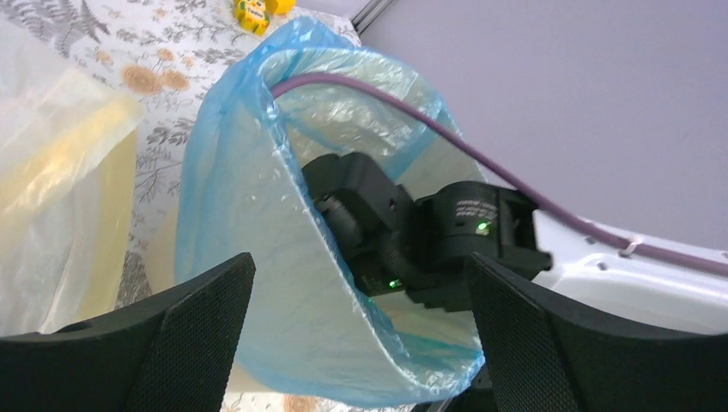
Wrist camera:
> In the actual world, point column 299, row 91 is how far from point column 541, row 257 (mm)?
That's roughly 186 millimeters.
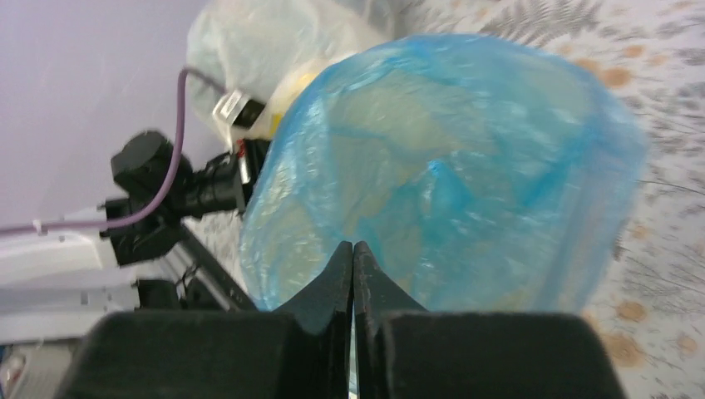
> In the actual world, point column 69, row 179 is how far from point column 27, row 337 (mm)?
That's roughly 345 millimeters.
